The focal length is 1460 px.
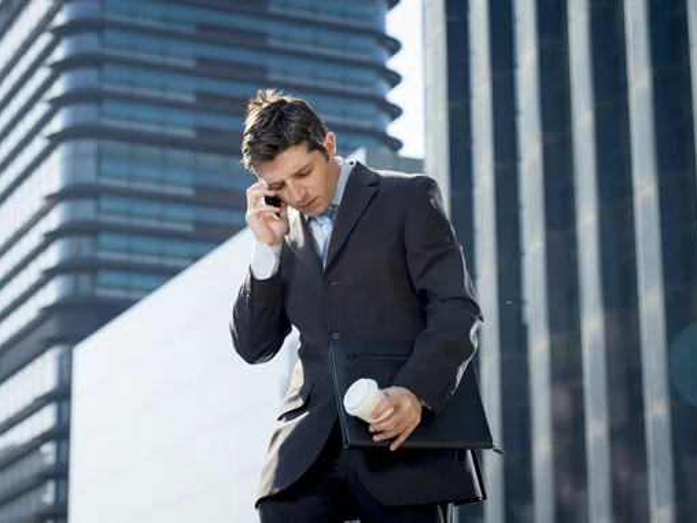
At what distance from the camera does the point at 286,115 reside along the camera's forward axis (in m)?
3.76

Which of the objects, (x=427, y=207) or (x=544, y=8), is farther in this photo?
(x=544, y=8)

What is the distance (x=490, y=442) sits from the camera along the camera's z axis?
3.69 m

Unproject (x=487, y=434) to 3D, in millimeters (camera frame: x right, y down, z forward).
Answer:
(356, 442, 3731)

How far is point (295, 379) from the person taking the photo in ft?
13.2

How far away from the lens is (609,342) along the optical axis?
26.4 metres

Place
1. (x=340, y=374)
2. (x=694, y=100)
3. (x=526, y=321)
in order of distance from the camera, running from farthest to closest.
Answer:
1. (x=526, y=321)
2. (x=694, y=100)
3. (x=340, y=374)

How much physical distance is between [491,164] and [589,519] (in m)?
8.64

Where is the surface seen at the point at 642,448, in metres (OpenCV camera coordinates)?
(5.23, 3.31, 25.95)

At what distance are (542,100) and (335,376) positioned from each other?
27.1 metres

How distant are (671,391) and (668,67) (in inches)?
228

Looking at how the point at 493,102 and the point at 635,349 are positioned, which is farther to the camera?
the point at 493,102

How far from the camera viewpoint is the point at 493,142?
32384mm

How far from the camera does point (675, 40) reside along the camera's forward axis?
25985 millimetres

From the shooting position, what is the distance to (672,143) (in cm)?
2541

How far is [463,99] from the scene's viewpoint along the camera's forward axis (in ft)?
113

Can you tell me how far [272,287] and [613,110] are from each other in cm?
2432

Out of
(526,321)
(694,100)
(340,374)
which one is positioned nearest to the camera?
(340,374)

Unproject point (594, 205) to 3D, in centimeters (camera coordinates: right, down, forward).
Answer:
(460, -105, 2729)

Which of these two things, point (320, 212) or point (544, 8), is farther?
point (544, 8)

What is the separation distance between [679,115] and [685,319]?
3.62 meters

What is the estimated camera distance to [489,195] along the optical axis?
31931 millimetres

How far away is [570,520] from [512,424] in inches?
118
